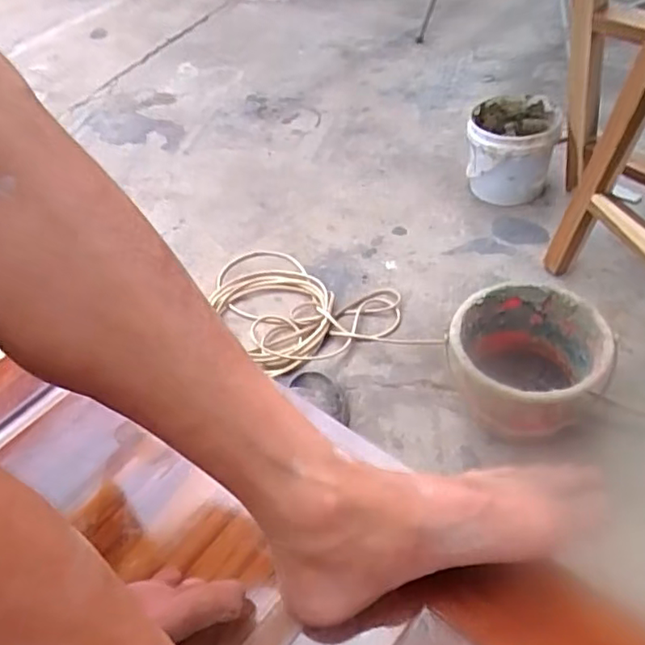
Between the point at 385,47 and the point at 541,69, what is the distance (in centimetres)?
63.2

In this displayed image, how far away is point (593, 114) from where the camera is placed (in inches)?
45.49

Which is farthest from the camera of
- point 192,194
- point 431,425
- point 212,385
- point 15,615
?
point 192,194

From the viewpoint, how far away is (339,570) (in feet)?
1.202

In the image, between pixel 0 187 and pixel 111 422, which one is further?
pixel 111 422

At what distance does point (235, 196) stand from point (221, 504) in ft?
3.947

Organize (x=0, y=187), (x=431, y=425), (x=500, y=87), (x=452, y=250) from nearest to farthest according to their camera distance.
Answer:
1. (x=0, y=187)
2. (x=431, y=425)
3. (x=452, y=250)
4. (x=500, y=87)

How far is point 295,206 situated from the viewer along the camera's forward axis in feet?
4.866

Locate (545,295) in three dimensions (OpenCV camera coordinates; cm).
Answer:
(34.9, -4.2, 92.4)

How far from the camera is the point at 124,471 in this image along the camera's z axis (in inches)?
20.19

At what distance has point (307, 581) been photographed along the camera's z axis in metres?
0.374

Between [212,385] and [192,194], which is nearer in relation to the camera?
[212,385]

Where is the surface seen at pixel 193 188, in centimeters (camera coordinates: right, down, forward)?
(-34.8, -36.1, 159.6)

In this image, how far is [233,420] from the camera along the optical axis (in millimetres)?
350

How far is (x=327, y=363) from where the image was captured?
1086 mm

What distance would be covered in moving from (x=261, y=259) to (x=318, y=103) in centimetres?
80.5

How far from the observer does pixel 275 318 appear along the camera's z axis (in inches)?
46.25

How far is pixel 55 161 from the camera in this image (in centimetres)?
30.7

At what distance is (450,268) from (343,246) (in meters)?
0.250

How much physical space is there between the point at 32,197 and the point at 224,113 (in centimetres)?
175.1

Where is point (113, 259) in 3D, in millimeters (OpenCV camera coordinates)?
(-114, -34, 321)

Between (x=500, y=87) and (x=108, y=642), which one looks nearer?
(x=108, y=642)

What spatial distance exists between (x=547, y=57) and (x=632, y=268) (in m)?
0.818
